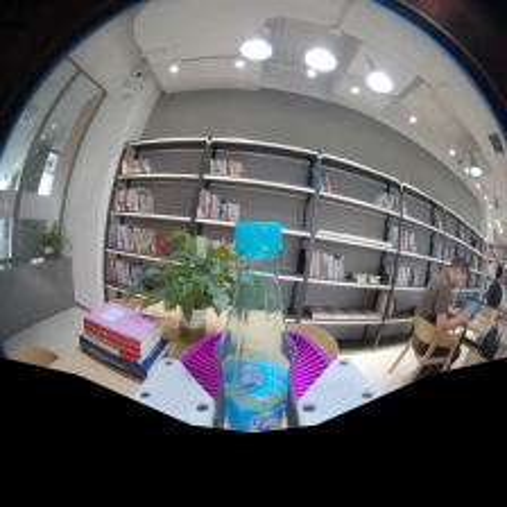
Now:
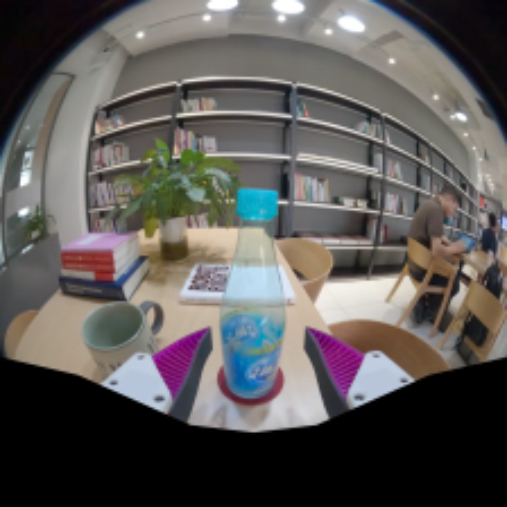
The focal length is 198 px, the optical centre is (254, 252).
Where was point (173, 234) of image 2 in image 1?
[193, 321]
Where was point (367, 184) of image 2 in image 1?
[381, 259]
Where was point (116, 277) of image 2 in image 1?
[141, 361]
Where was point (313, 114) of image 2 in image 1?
[335, 188]
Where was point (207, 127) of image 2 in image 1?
[232, 193]
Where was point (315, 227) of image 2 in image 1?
[327, 302]
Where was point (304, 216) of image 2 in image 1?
[317, 290]
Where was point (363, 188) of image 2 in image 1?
[377, 263]
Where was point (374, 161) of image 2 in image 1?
[390, 234]
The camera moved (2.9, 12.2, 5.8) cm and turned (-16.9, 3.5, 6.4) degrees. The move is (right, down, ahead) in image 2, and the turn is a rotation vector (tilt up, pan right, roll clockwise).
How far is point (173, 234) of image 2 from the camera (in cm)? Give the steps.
Same point in image 1: (193, 321)
Lens distortion: too large to triangulate
Depth ≈ 56.3 cm
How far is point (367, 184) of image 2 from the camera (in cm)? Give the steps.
Same point in image 1: (381, 259)
Lens distortion: too large to triangulate
Depth ≈ 200.9 cm
